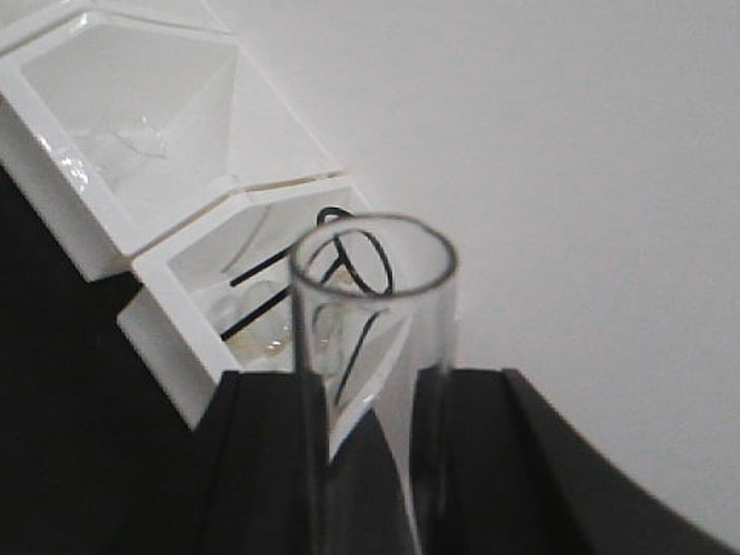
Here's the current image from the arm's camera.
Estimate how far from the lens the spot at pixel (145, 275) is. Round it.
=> The spot at pixel (145, 275) sits about 0.46 m away.
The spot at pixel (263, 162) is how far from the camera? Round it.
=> I'd estimate 0.66 m.
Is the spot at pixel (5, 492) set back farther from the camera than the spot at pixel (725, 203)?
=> no
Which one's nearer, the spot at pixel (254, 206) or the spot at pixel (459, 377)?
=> Closer: the spot at pixel (459, 377)
